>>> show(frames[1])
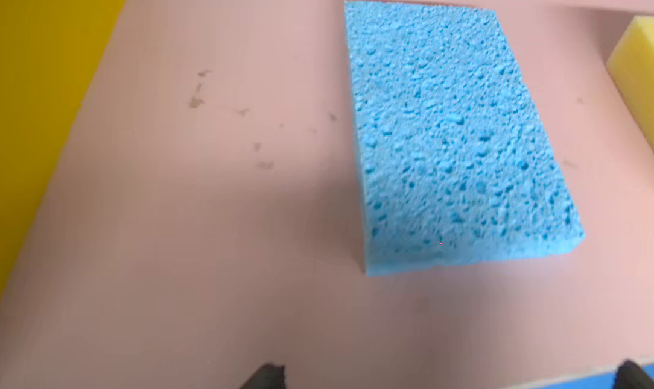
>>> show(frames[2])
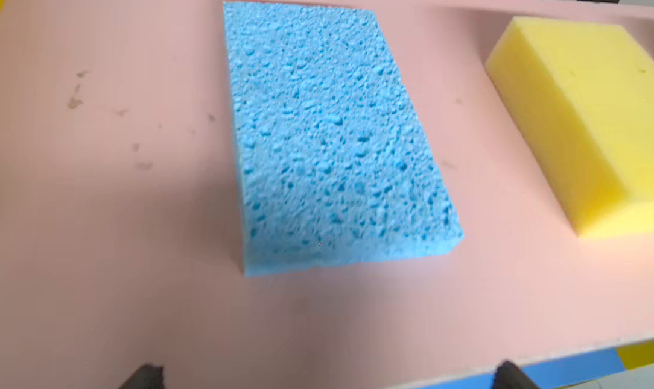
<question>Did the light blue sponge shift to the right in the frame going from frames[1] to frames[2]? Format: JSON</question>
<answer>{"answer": "no"}</answer>
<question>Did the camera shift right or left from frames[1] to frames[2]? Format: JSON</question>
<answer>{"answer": "right"}</answer>
